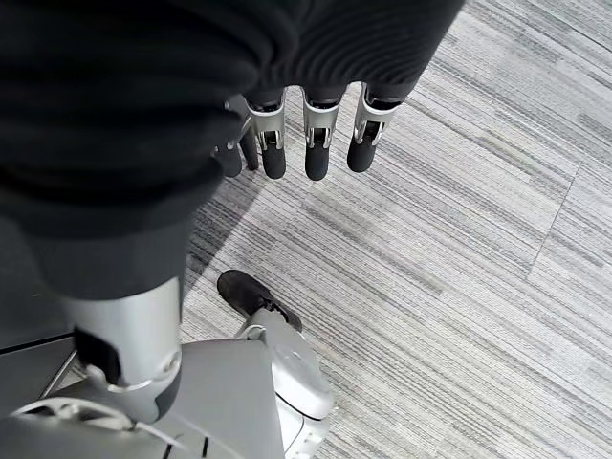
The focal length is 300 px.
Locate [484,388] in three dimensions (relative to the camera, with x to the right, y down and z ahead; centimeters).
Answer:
(36.2, 27.2, 57.1)

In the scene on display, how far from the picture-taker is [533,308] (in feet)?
1.953

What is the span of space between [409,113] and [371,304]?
0.417m

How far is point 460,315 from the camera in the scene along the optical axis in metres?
0.589

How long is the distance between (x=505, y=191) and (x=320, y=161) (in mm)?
608

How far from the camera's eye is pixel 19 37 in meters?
0.039

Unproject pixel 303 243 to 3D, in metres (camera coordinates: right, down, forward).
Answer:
(0.023, -0.002, 0.602)

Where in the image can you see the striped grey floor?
(459, 269)

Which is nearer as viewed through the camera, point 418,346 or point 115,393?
point 115,393

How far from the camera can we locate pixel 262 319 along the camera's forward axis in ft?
1.211

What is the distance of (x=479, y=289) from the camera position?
59.7cm

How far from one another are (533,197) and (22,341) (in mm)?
828

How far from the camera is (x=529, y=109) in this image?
661 mm

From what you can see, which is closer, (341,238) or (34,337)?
(34,337)

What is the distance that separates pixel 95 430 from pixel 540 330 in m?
0.745

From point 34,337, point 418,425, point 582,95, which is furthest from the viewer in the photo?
point 582,95

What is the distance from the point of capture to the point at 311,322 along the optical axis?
58.0 centimetres

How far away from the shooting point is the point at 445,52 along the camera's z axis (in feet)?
2.227
